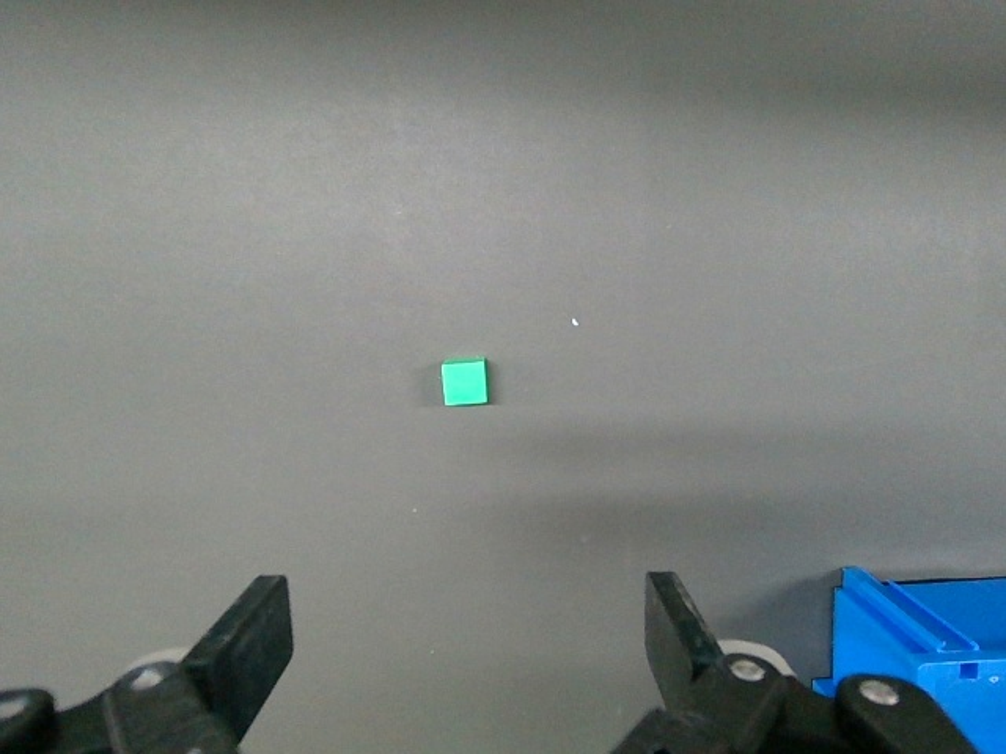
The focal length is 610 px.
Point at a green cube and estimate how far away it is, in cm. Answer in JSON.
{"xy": [464, 384], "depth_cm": 53.0}
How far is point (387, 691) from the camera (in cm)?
58.7
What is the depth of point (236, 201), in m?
0.516
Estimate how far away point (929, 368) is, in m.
0.548
